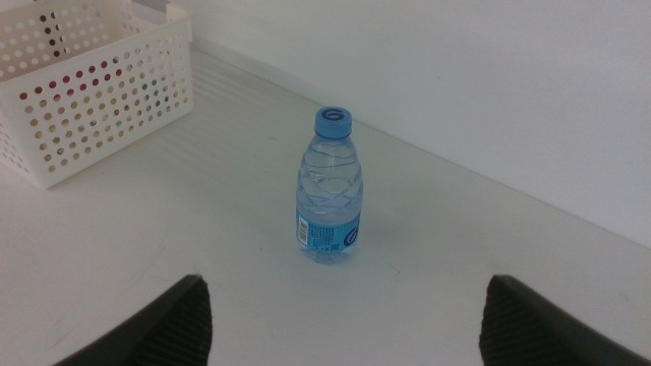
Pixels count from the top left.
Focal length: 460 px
If the end effector travels 19 in straight along where it's pointed, does it stop short of the bottle? Write 1 for yes and 0 for no.
0
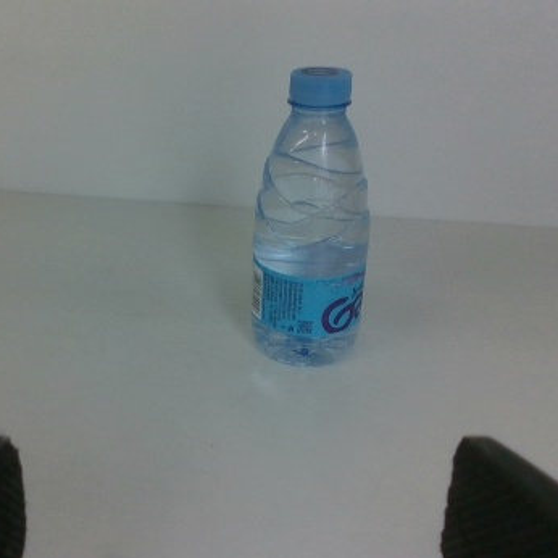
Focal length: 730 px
If the end effector travels 7 in straight along where it's pointed, does it stop short of the bottle at column 313, row 199? Write 1 for yes and 0 for no.
1
